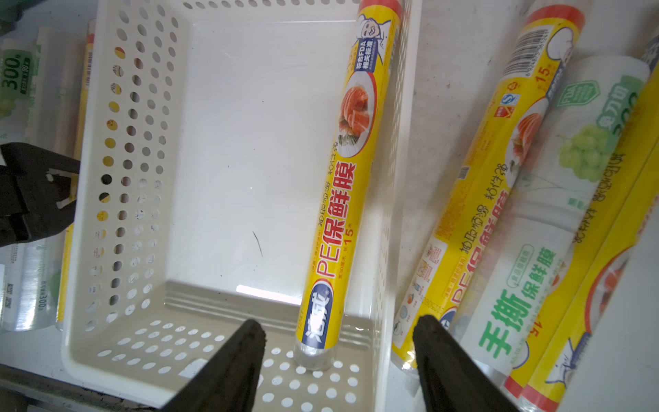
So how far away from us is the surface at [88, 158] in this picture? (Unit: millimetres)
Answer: 182
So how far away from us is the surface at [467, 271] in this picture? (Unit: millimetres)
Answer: 182
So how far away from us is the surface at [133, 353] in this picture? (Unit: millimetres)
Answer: 195
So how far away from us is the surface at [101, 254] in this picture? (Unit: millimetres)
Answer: 196
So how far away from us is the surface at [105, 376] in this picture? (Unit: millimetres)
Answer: 181
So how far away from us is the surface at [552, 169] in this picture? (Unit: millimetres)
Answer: 168
